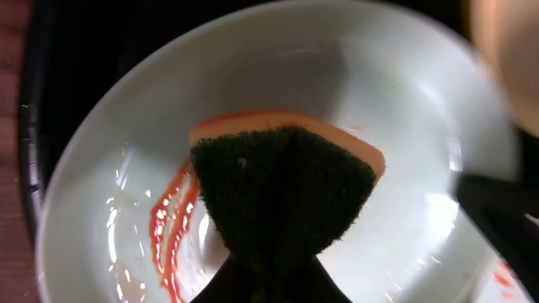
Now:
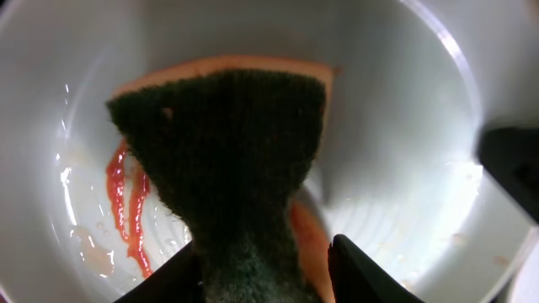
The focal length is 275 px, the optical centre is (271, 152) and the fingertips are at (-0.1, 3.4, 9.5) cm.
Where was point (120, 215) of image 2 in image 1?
[157, 251]
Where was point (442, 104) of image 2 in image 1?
[428, 156]
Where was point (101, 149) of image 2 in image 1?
[148, 193]
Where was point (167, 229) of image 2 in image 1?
[199, 261]
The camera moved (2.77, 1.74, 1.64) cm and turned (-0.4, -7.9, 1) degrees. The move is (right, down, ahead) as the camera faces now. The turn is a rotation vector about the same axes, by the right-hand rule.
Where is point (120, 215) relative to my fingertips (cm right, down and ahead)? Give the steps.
Same point in image 1: (157, 251)
Lens distortion: small
Without the rotation = (157, 251) rotated by (0.4, 7.9, -1) degrees = (201, 246)
Disparity in x = 201 − 120 = 81 px
Pixels from centre = 201 − 271 = -70 px
Depth = (focal length × move right − pixels from centre × move ahead) ÷ disparity = (275 × 2.77 − (-70) × 1.64) ÷ 81 = (761.75 − (-114.8)) ÷ 81 = 876.55 ÷ 81 = 10.8 cm
Right of the camera = (x − centre x) × depth ÷ focal length = (120 − 271) × 10.8 ÷ 275 = -5.9 cm
Down from the camera = (y − centre y) × depth ÷ focal length = (215 − 152) × 10.8 ÷ 275 = 2.5 cm
From the fingertips = (right, down, depth) − fingertips = (-5.9, 2.5, 10.8) − (-0.1, 3.4, 9.5) = (-5.8, -0.9, 1.3) cm
Would closing now pinch that exact spot? no
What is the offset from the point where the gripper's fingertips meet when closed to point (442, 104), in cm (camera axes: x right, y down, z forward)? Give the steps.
Same point in image 1: (428, 156)
Lens distortion: small
Without the rotation = (428, 156) rotated by (0.4, 7.9, -1) degrees = (483, 151)
Disparity in y = 151 − 104 = 47 px
Pixels from centre = 151 − 152 = -1 px
Depth = (focal length × move down − pixels from centre × move ahead) ÷ disparity = (275 × 1.74 − (-1) × 1.64) ÷ 47 = (478.5 − (-1.64)) ÷ 47 = 480.14 ÷ 47 = 10.2 cm
Right of the camera = (x − centre x) × depth ÷ focal length = (442 − 271) × 10.2 ÷ 275 = 6.3 cm
Down from the camera = (y − centre y) × depth ÷ focal length = (104 − 152) × 10.2 ÷ 275 = -1.8 cm
From the fingertips = (right, down, depth) − fingertips = (6.3, -1.8, 10.2) − (-0.1, 3.4, 9.5) = (6.4, -5.2, 0.7) cm
Would closing now pinch that exact spot? no
